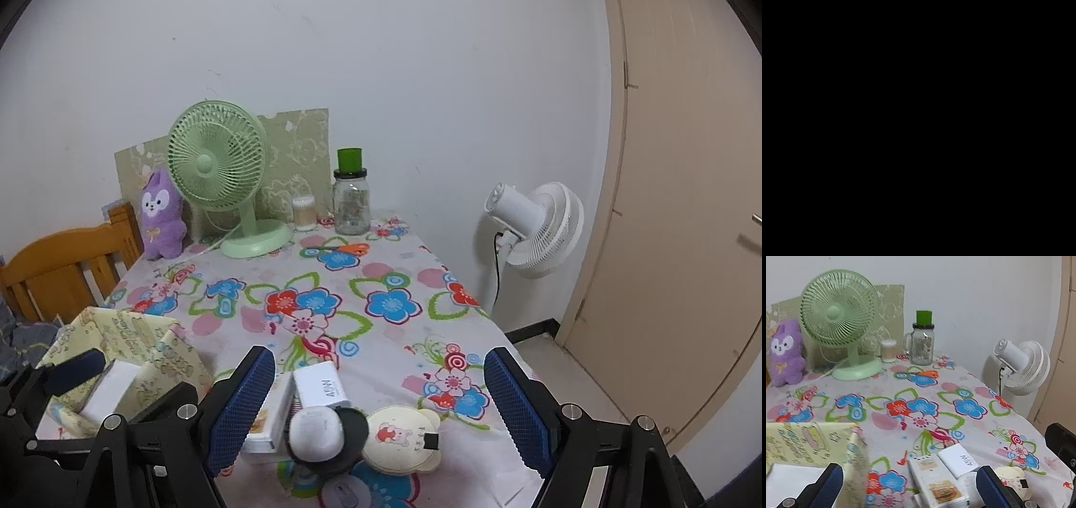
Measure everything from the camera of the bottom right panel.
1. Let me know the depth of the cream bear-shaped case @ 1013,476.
Along the camera's viewing axis, the cream bear-shaped case @ 1013,476 is 23.7 centimeters out.
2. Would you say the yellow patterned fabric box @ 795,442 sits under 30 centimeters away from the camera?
yes
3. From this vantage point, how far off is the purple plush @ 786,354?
The distance from the camera to the purple plush @ 786,354 is 45.8 centimeters.
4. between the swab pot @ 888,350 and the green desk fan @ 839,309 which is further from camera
Of the pair the swab pot @ 888,350 and the green desk fan @ 839,309, the one farther out is the swab pot.
